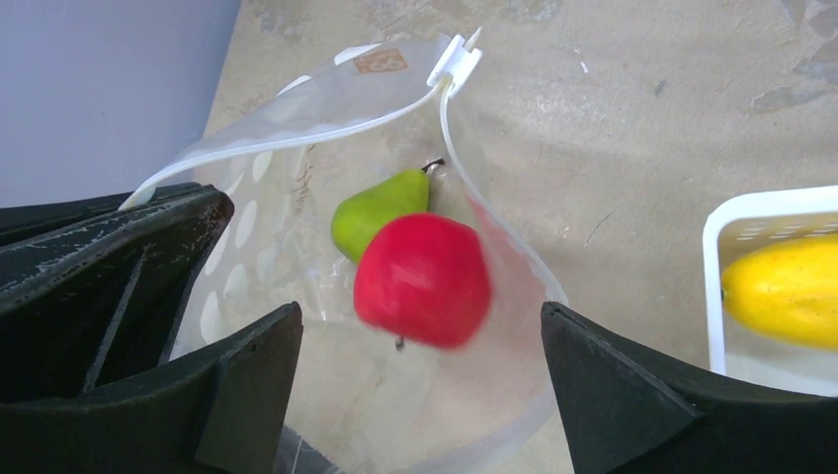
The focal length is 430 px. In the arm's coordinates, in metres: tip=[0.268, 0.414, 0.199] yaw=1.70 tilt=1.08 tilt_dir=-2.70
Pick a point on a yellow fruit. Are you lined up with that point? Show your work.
Yellow fruit: pixel (781, 280)
Where the gripper would land if lowered straight down: (553, 320)
Offset right in the image ≈ 0.120 m
Offset up in the image ≈ 0.016 m
Image right, in the arm's axes = (cos(yaw), sin(yaw)) = (cos(1.70), sin(1.70)) = (-0.129, 0.992)
Image up, in the arm's axes = (-sin(yaw), cos(yaw)) = (-0.992, -0.129)
Move = offset right × image right + offset up × image up = 0.120 × (-0.129, 0.992) + 0.016 × (-0.992, -0.129) = (-0.031, 0.117) m
New position = tip + move = (0.268, 0.414) + (-0.031, 0.117) = (0.237, 0.531) m
Length of the move = √((-0.031)² + 0.117²) = 0.121 m
Lined up (within 0.02 m)? 0.121 ≥ 0.02, so no
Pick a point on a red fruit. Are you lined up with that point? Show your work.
Red fruit: pixel (423, 283)
Where the gripper would land if lowered straight down: (553, 320)
Offset right in the image ≈ -0.039 m
Offset up in the image ≈ 0.018 m
Image right, in the arm's axes = (cos(yaw), sin(yaw)) = (cos(1.70), sin(1.70)) = (-0.129, 0.992)
Image up, in the arm's axes = (-sin(yaw), cos(yaw)) = (-0.992, -0.129)
Move = offset right × image right + offset up × image up = -0.039 × (-0.129, 0.992) + 0.018 × (-0.992, -0.129) = (-0.013, -0.041) m
New position = tip + move = (0.268, 0.414) + (-0.013, -0.041) = (0.255, 0.373) m
Length of the move = √((-0.013)² + (-0.041)²) = 0.043 m
Lined up (within 0.02 m)? 0.043 ≥ 0.02, so no
